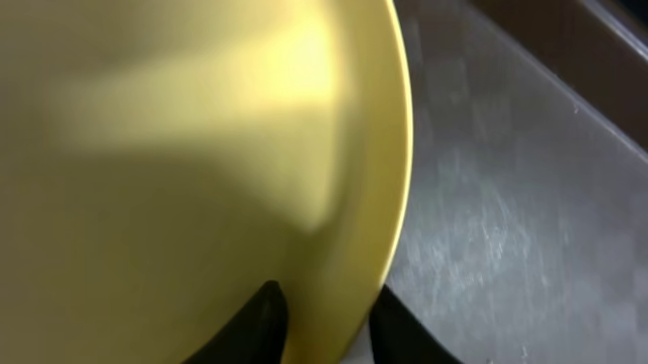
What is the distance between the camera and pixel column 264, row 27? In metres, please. Somewhere near 0.087 m.
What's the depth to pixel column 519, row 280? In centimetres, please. Looks like 10.6 cm.
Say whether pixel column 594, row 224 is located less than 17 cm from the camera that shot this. yes
